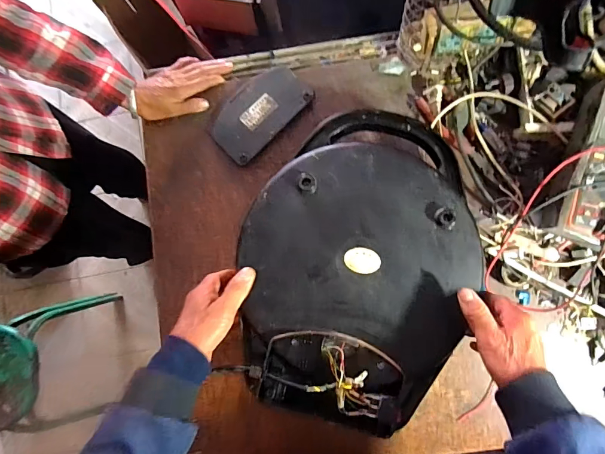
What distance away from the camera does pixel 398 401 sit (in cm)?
44.5

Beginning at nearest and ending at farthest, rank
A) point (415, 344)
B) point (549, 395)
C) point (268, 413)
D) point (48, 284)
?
point (549, 395), point (415, 344), point (268, 413), point (48, 284)

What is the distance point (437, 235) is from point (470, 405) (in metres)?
0.258

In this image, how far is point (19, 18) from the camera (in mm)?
535

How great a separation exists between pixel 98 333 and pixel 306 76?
1281 millimetres

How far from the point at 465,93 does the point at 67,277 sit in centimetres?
158.8

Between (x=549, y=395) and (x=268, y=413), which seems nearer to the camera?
(x=549, y=395)

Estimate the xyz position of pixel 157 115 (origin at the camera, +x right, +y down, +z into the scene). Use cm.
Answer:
(-22.6, -17.4, 62.8)

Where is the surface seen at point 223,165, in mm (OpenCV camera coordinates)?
(-122, -95, 618)

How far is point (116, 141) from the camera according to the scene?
1718 mm

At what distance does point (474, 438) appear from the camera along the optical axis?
1.741 feet

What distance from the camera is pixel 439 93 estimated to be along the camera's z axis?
583 millimetres

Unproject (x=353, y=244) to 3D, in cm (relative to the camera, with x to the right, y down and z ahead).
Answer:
(6.4, 2.2, 48.5)

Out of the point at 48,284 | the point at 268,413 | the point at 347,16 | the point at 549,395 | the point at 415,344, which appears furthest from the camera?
the point at 48,284

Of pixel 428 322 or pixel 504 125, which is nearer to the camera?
pixel 428 322

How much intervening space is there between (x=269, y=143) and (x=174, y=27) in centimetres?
99.2

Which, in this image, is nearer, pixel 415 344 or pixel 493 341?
pixel 493 341

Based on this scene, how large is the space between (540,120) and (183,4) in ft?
4.004

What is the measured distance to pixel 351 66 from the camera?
62.9 centimetres

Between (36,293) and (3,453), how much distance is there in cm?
56.0

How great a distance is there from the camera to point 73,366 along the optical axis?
1.404 m

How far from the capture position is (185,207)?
0.609 meters

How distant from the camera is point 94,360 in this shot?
141.5 cm
